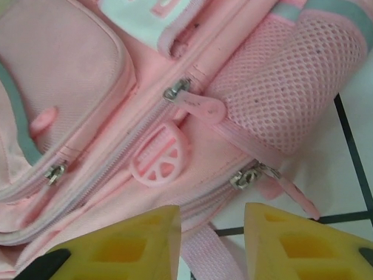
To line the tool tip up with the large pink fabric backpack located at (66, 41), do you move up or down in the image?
up
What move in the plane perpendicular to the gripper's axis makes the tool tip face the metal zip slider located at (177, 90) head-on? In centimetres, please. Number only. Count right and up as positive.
-1.9, 0.8
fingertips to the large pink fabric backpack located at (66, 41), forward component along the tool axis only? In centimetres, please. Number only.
17.3
